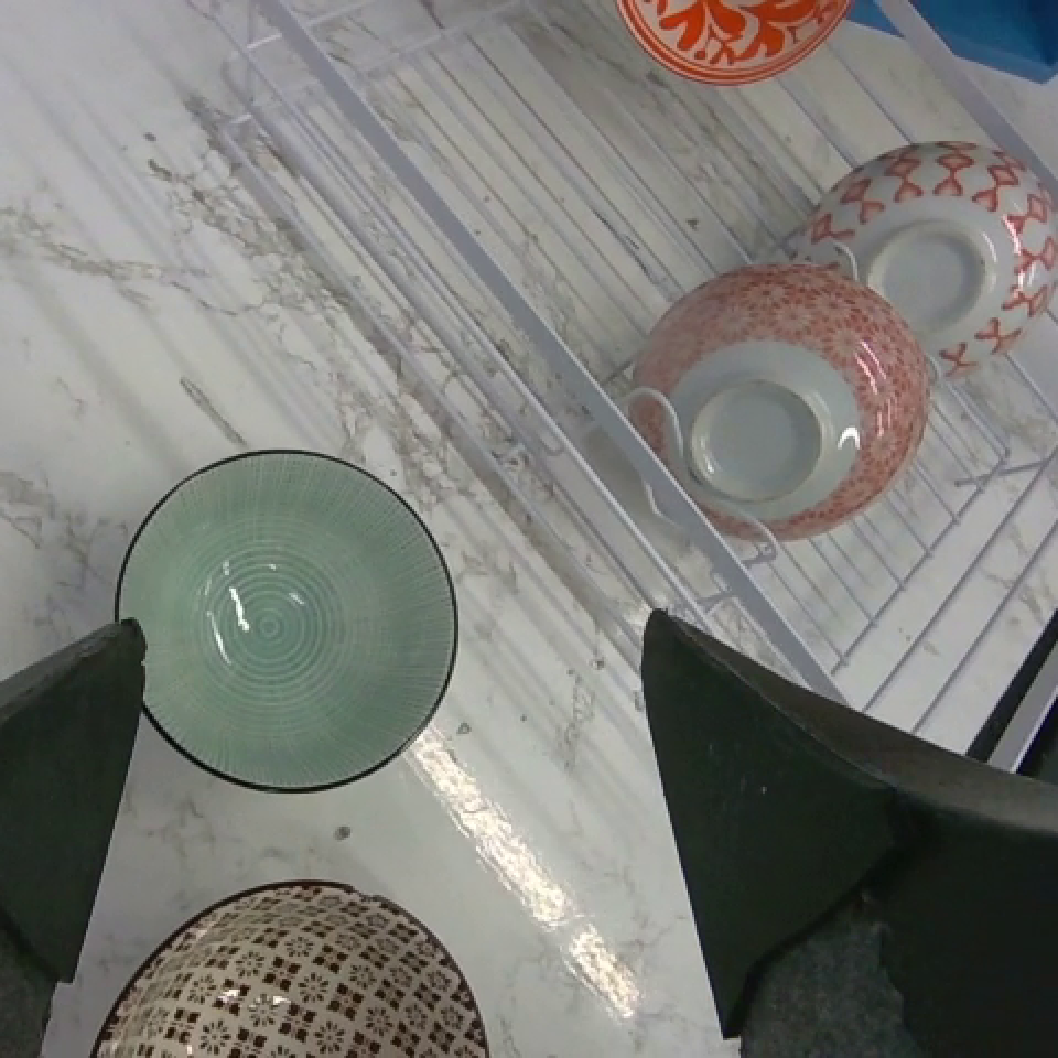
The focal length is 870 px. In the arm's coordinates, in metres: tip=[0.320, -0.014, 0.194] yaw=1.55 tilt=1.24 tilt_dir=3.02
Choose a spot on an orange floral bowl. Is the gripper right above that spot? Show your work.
Orange floral bowl: at (713, 42)
Spot straight below the gripper: (267, 741)
Gap right in the image ≈ 0.180 m
Gap up in the image ≈ 0.310 m
Image right, in the arm's axes = (cos(yaw), sin(yaw)) = (cos(1.55), sin(1.55)) = (0.021, 1.000)
Image up, in the arm's axes = (-sin(yaw), cos(yaw)) = (-1.000, 0.021)
Move = gap right × image right + gap up × image up = 0.180 × (0.021, 1.000) + 0.310 × (-1.000, 0.021) = (-0.306, 0.187) m
New position = tip + move = (0.320, -0.014) + (-0.306, 0.187) = (0.014, 0.173) m
Distance to move = √((-0.306)² + 0.187²) = 0.359 m
Lined up (within 0.02 m)? 0.359 ≥ 0.02, so no
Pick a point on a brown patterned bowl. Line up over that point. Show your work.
Brown patterned bowl: at (296, 968)
Spot straight below the gripper: (267, 741)
Gap right in the image ≈ 0.015 m
Gap up in the image ≈ -0.073 m
Image right, in the arm's axes = (cos(yaw), sin(yaw)) = (cos(1.55), sin(1.55)) = (0.021, 1.000)
Image up, in the arm's axes = (-sin(yaw), cos(yaw)) = (-1.000, 0.021)
Move = gap right × image right + gap up × image up = 0.015 × (0.021, 1.000) + (-0.073) × (-1.000, 0.021) = (0.073, 0.013) m
New position = tip + move = (0.320, -0.014) + (0.073, 0.013) = (0.393, -0.001) m
Distance to move = √(0.073² + 0.013²) = 0.074 m
Lined up already (within 0.02 m)? 0.074 ≥ 0.02, so no
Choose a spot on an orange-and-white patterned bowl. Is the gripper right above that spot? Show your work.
Orange-and-white patterned bowl: at (792, 375)
Spot straight below the gripper: (267, 741)
Gap right in the image ≈ 0.169 m
Gap up in the image ≈ 0.123 m
Image right, in the arm's axes = (cos(yaw), sin(yaw)) = (cos(1.55), sin(1.55)) = (0.021, 1.000)
Image up, in the arm's axes = (-sin(yaw), cos(yaw)) = (-1.000, 0.021)
Move = gap right × image right + gap up × image up = 0.169 × (0.021, 1.000) + 0.123 × (-1.000, 0.021) = (-0.119, 0.172) m
New position = tip + move = (0.320, -0.014) + (-0.119, 0.172) = (0.201, 0.158) m
Distance to move = √((-0.119)² + 0.172²) = 0.209 m
Lined up (within 0.02 m)? 0.209 ≥ 0.02, so no
